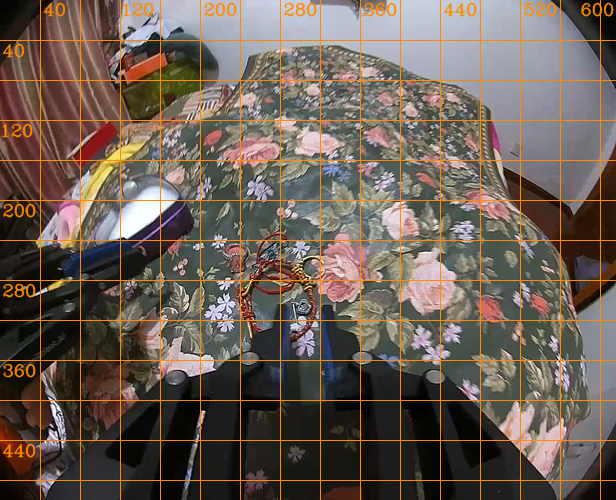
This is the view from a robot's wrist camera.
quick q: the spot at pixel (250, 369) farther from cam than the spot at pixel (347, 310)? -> no
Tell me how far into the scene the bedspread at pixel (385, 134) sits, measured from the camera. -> 33.8 cm
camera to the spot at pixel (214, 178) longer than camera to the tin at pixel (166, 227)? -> yes
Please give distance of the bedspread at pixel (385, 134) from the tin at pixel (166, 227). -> 34.5 cm
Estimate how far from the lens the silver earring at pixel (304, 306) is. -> 17.1 cm
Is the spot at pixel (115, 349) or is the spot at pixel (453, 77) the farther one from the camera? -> the spot at pixel (453, 77)
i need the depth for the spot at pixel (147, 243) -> 17.8 cm
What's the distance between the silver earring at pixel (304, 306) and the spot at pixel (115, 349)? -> 15.9 cm
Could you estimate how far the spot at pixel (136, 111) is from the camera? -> 116.9 cm
